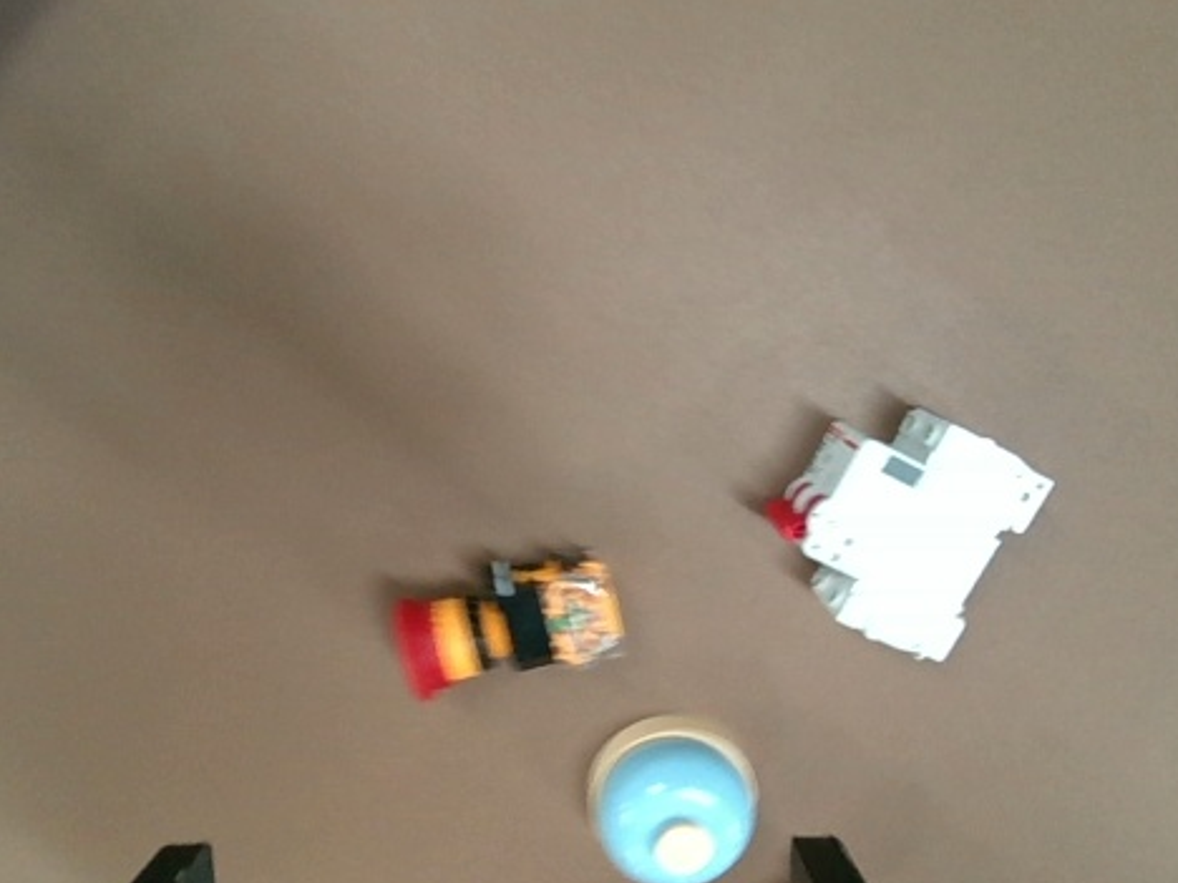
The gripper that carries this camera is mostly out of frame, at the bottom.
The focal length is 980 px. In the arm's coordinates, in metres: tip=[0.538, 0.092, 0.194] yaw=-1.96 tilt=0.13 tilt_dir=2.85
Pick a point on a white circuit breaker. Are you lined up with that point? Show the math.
White circuit breaker: pixel (899, 522)
Spot straight below the gripper: (525, 530)
Offset right in the image ≈ 0.126 m
Offset up in the image ≈ 0.012 m
Image right, in the arm's axes = (cos(yaw), sin(yaw)) = (cos(-1.96), sin(-1.96)) = (-0.379, -0.925)
Image up, in the arm's axes = (-sin(yaw), cos(yaw)) = (0.925, -0.379)
Move = offset right × image right + offset up × image up = 0.126 × (-0.379, -0.925) + 0.012 × (0.925, -0.379) = (-0.037, -0.121) m
Target = tip + move = (0.538, 0.092) + (-0.037, -0.121) = (0.501, -0.029) m
Distance to move = √((-0.037)² + (-0.121)²) = 0.127 m
Lined up (within 0.02 m)? 0.127 ≥ 0.02, so no
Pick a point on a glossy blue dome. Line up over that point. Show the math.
Glossy blue dome: pixel (670, 786)
Spot straight below the gripper: (525, 530)
Offset right in the image ≈ 0.052 m
Offset up in the image ≈ -0.089 m
Image right, in the arm's axes = (cos(yaw), sin(yaw)) = (cos(-1.96), sin(-1.96)) = (-0.379, -0.925)
Image up, in the arm's axes = (-sin(yaw), cos(yaw)) = (0.925, -0.379)
Move = offset right × image right + offset up × image up = 0.052 × (-0.379, -0.925) + (-0.089) × (0.925, -0.379) = (-0.102, -0.014) m
Target = tip + move = (0.538, 0.092) + (-0.102, -0.014) = (0.436, 0.078) m
Distance to move = √((-0.102)² + (-0.014)²) = 0.103 m
Already lined up (within 0.02 m)? 0.103 ≥ 0.02, so no
